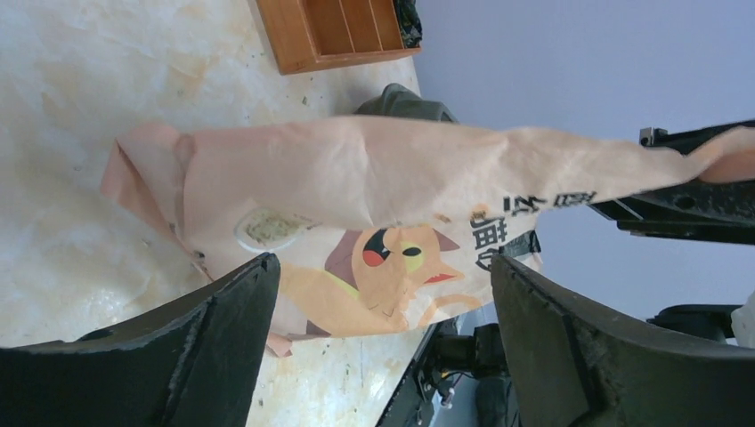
From the end effector fingertips to the peach printed paper bag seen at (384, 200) it is 39 millimeters.
